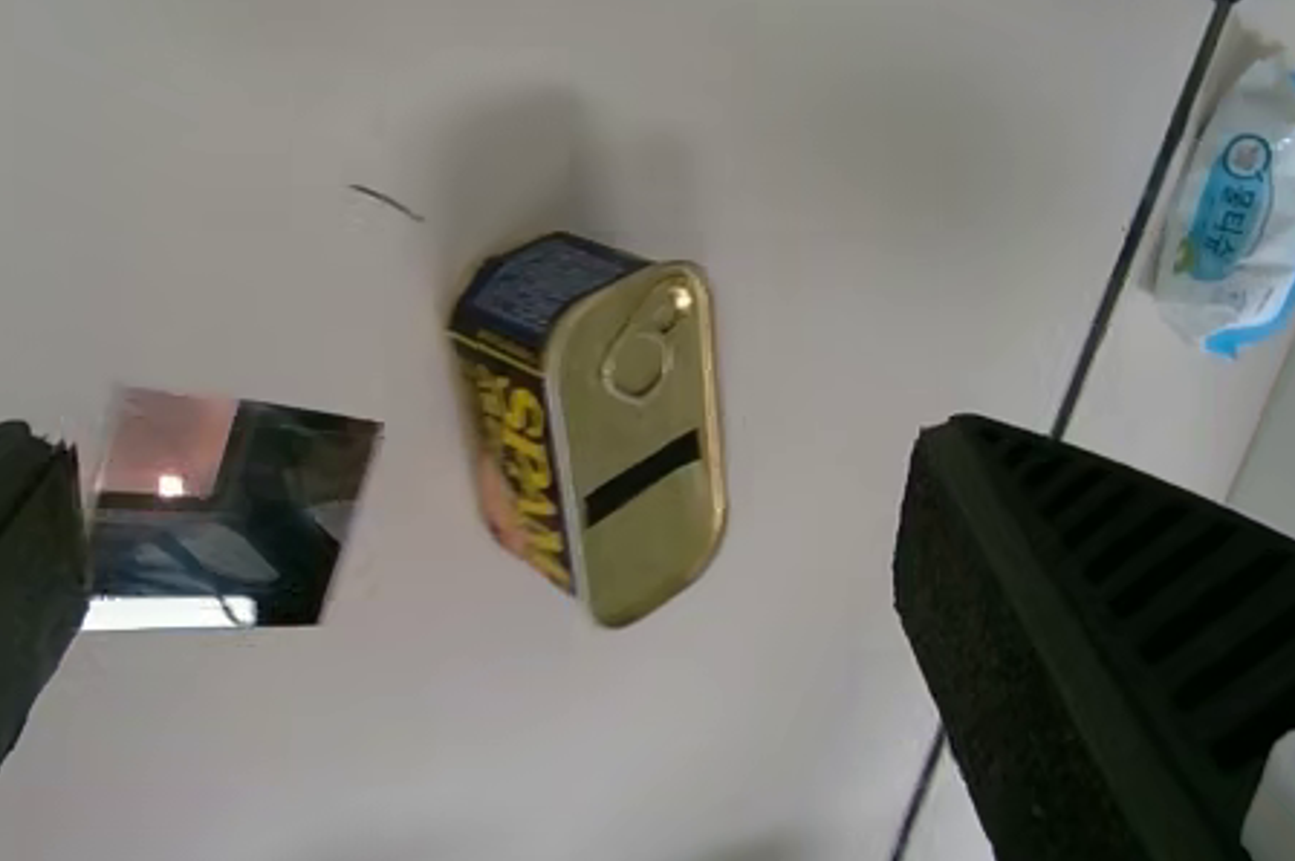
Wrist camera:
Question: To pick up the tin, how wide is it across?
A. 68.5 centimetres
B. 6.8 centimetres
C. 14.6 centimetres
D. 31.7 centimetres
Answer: B

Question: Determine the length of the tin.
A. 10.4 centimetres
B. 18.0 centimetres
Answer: A

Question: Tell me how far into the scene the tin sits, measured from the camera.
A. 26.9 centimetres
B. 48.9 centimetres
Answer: A

